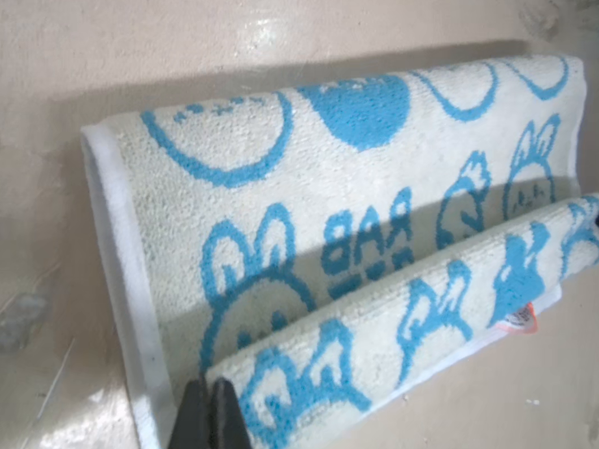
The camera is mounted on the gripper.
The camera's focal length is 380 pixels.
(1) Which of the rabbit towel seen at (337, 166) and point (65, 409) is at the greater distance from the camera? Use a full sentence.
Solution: Between the rabbit towel seen at (337, 166) and point (65, 409), the greater distance from the camera belongs to the rabbit towel seen at (337, 166).
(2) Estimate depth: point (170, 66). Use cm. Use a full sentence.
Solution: Point (170, 66) lies at roughly 12.3 centimetres from the camera.
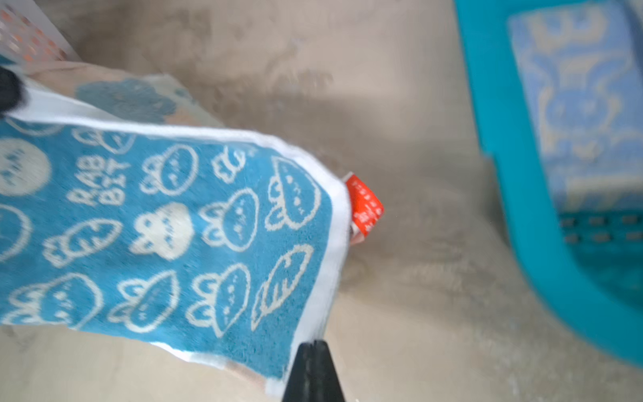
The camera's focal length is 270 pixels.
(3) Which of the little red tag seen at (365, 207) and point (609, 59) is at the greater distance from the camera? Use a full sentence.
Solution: Between the little red tag seen at (365, 207) and point (609, 59), the greater distance from the camera belongs to point (609, 59).
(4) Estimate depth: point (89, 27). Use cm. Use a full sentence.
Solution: Point (89, 27) lies at roughly 38.8 centimetres from the camera.
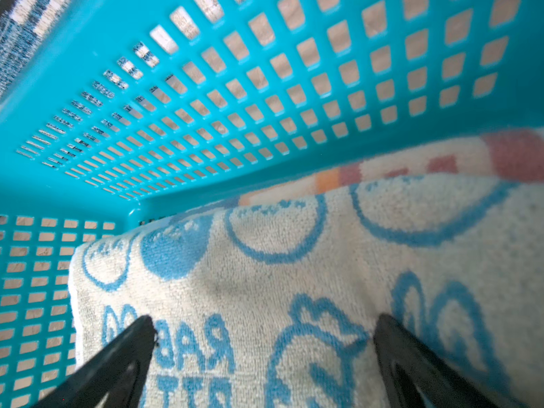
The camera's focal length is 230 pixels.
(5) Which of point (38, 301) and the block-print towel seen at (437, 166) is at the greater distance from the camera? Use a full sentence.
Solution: Between point (38, 301) and the block-print towel seen at (437, 166), the greater distance from the camera belongs to point (38, 301).
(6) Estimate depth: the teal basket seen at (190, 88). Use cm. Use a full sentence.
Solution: The teal basket seen at (190, 88) lies at roughly 10.3 centimetres from the camera.
